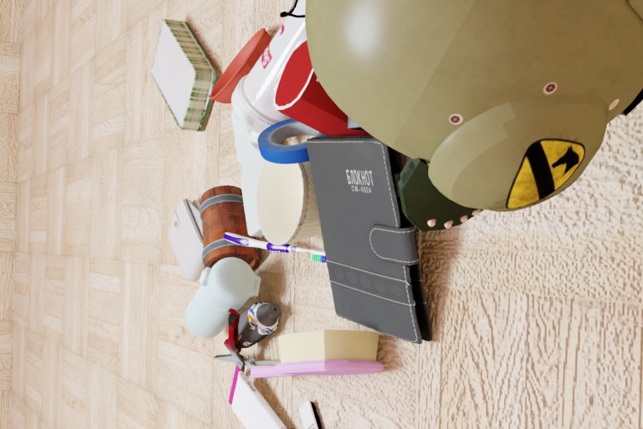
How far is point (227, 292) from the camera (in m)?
1.038
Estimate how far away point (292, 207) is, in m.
0.890
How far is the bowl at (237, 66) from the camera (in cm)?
104.9
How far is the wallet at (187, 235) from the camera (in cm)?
124.5
